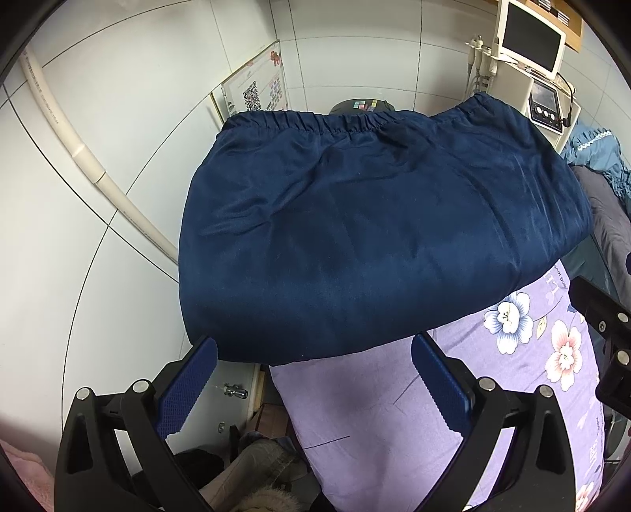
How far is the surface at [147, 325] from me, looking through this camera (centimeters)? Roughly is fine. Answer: 38
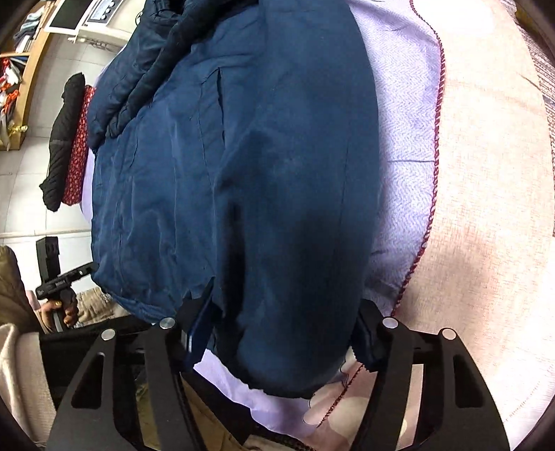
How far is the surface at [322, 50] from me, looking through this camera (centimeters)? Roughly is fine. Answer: 9
